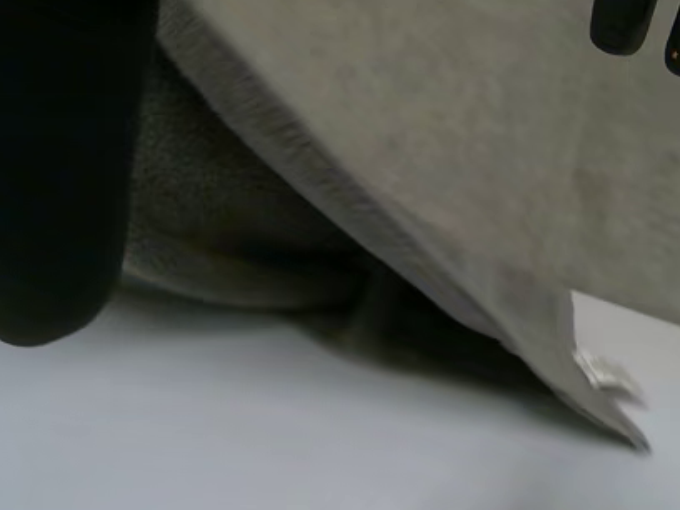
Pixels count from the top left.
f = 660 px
Hey, which is nearer the camera, pixel (552, 160) or pixel (507, 370)? -> Pixel (507, 370)
How far away does pixel (520, 509) sit from the point where this was shot? -> Approximately 32 centimeters
Which would the camera see as farther away: pixel (637, 214) or pixel (394, 404)? -> Pixel (637, 214)
does pixel (619, 294) sit further than 27 centimeters away from the lens -> Yes
Tell me how far into the scene pixel (500, 410) sits, measured from the camera. -> Approximately 39 centimeters
